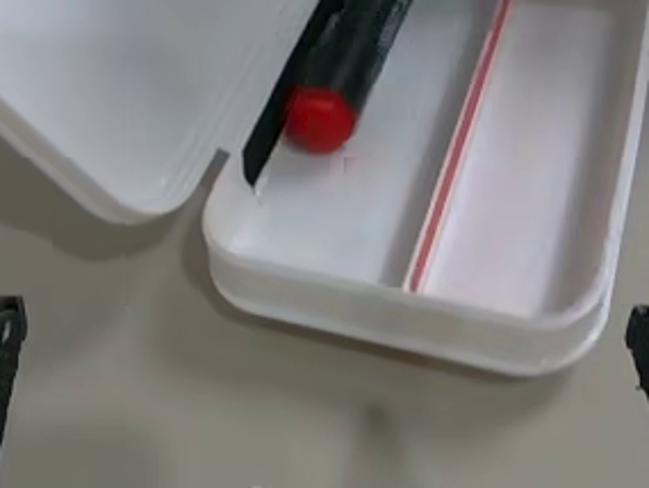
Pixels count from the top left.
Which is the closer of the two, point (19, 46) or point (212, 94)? Point (19, 46).
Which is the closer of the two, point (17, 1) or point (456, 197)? Point (17, 1).
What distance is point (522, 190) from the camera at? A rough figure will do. About 0.22 metres.
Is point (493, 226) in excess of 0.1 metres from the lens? Yes.
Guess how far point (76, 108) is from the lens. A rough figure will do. About 0.20 metres.
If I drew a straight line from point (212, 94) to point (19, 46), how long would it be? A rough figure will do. About 0.06 metres.
